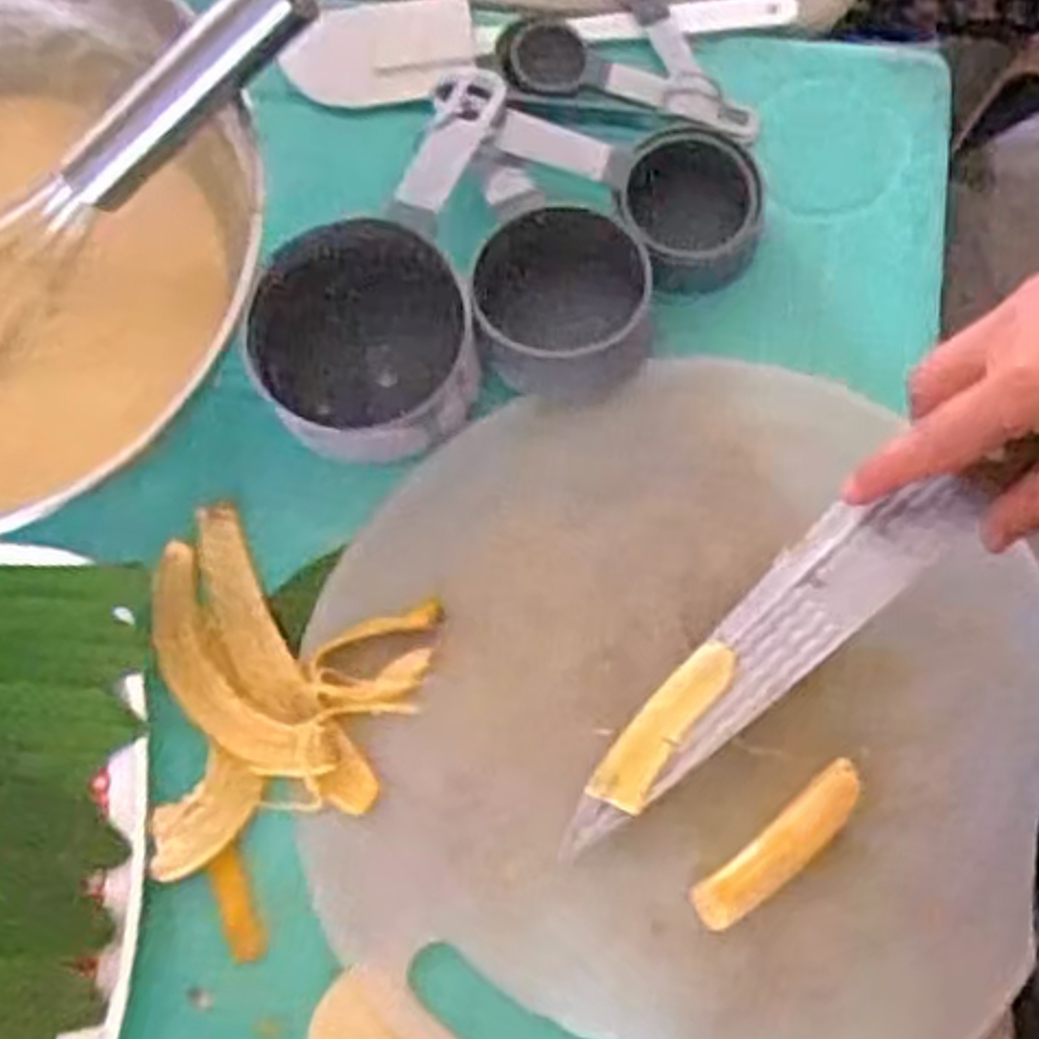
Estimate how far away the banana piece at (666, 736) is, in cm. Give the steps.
Opposite edges: (722, 642), (602, 811)
True size ≈ 7.5 cm
Size in pixels = √((722 − 602)² + (811 − 642)²) = 207 px
Focal length ≈ 1350 px
Depth = focal length × true size ÷ size in pixels = 1350 × 7.5 ÷ 207 = 48.9 cm
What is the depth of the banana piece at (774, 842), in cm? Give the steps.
Opposite edges: (701, 924), (860, 778)
True size ≈ 7.9 cm
Size in pixels = √((860 − 701)² + (924 − 778)²) = 216 px
Depth = focal length × true size ÷ size in pixels = 1350 × 7.9 ÷ 216 = 49.4 cm
